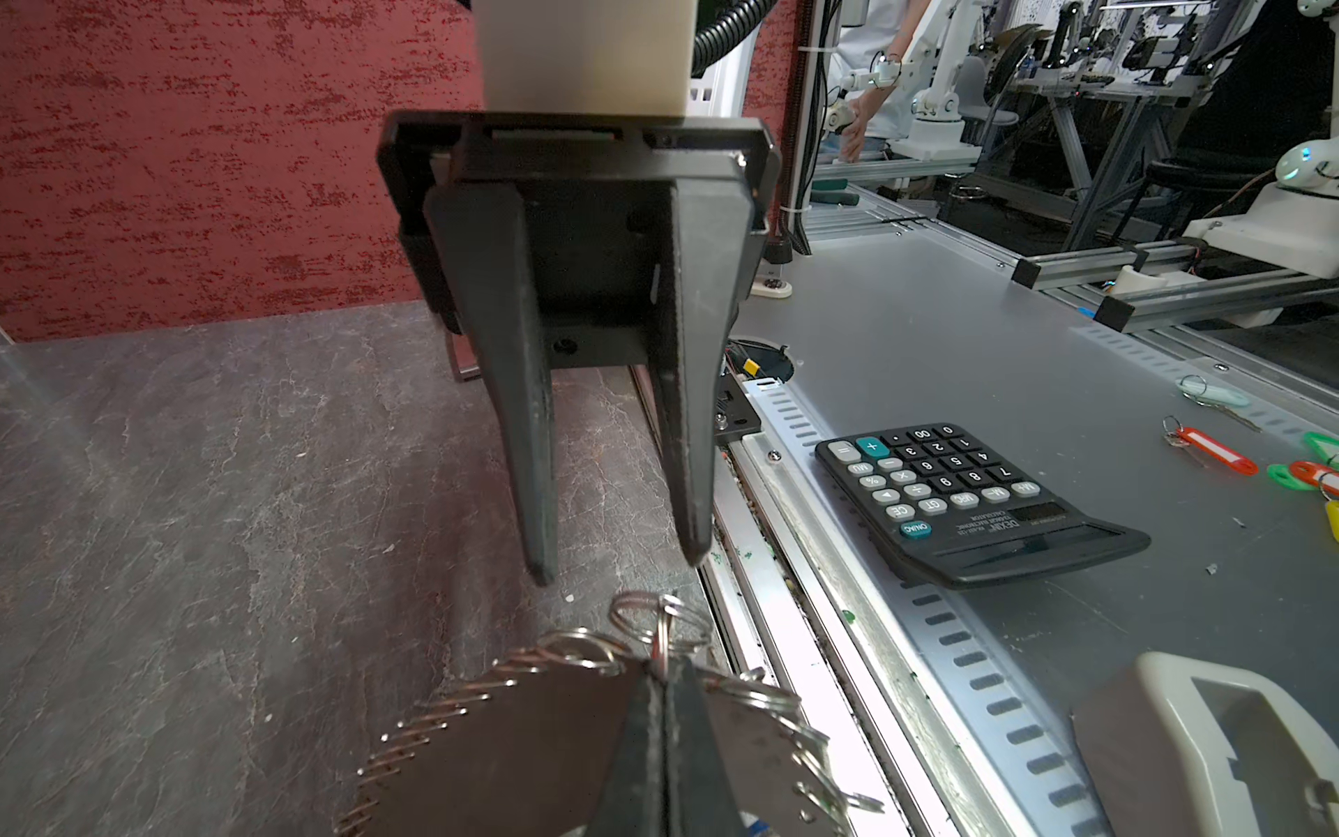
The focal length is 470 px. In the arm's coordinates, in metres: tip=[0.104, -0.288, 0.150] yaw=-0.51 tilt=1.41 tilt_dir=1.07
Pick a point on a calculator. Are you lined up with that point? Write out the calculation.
Calculator: at (969, 524)
Where the gripper would land if lowered vertically: below the picture
Offset right in the picture ~ 0.172 m
Offset up in the picture ~ 0.136 m
Picture right, in the arm's axes = (cos(yaw), sin(yaw)) = (cos(-0.51), sin(-0.51)) = (0.873, -0.488)
Picture up, in the arm's axes = (-sin(yaw), cos(yaw)) = (0.488, 0.873)
Move = offset right * picture right + offset up * picture up = 0.172 * (0.873, -0.488) + 0.136 * (0.488, 0.873) = (0.217, 0.035) m
Goal = tip + move = (0.104, -0.288) + (0.217, 0.035) = (0.321, -0.253) m
Distance to move = sqrt(0.217**2 + 0.035**2) = 0.220 m
Lined up (within 0.02 m)? 0.220 >= 0.02, so no
